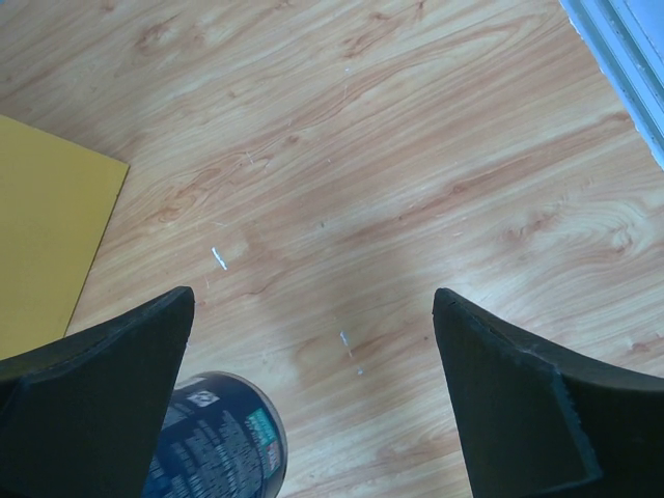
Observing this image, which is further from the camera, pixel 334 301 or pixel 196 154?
pixel 196 154

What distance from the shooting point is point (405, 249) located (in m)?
0.355

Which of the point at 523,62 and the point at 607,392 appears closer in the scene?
the point at 607,392

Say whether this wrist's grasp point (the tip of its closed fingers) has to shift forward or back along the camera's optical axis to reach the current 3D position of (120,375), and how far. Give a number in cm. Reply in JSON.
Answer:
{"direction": "back", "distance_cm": 4.8}

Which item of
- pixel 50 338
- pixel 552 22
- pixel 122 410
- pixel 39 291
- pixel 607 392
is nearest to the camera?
pixel 607 392

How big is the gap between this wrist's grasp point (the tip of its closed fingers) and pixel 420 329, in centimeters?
22.0

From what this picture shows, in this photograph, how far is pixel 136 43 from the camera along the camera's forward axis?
1.441 ft

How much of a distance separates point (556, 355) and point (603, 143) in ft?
1.041

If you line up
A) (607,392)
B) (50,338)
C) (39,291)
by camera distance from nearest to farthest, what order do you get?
1. (607,392)
2. (39,291)
3. (50,338)

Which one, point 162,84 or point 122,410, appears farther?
point 162,84

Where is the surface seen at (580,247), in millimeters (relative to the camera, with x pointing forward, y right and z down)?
(323, 203, 1)

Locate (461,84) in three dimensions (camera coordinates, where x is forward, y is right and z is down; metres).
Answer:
(0.356, 0.117, -0.144)

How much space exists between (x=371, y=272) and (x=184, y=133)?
0.241 metres

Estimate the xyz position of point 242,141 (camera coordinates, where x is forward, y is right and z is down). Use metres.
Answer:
(0.400, -0.086, -0.104)

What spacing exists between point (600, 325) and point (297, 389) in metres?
0.257

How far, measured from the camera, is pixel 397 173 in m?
0.362

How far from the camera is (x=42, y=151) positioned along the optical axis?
1.083 ft

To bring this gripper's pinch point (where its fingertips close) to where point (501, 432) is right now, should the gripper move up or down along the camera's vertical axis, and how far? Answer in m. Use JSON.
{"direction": "down", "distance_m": 0.023}

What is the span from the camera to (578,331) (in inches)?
12.52

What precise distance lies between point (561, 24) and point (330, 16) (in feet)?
0.679

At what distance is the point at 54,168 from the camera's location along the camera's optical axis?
0.346 metres

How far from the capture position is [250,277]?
38.5 cm

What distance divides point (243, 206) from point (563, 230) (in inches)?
11.19

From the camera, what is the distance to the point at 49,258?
1.223ft

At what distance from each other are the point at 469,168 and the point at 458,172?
10mm

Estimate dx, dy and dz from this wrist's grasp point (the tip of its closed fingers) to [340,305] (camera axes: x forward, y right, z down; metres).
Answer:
(0.214, 0.017, 0.034)

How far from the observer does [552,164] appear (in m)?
0.334
